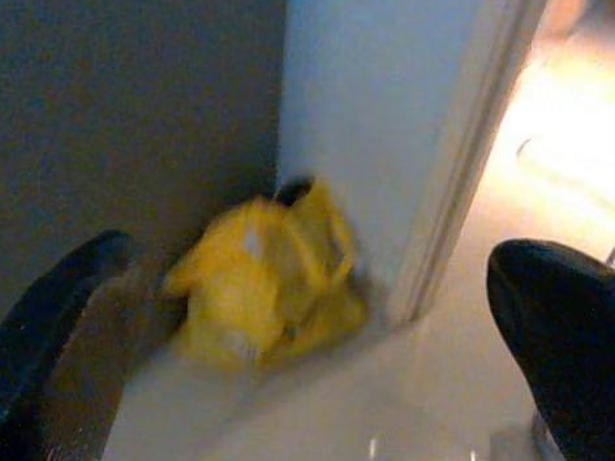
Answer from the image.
- depth excess of the spot at pixel (x=335, y=136) over the spot at pixel (x=57, y=361): 0.788 metres
- depth of the yellow bag near (x=262, y=285): 0.753 metres
- the spot at pixel (x=381, y=232) observed depth: 0.907 metres
- the spot at pixel (x=253, y=336) z-depth: 0.762 metres
- camera-to-spot at pixel (x=211, y=291) distance: 0.775 metres
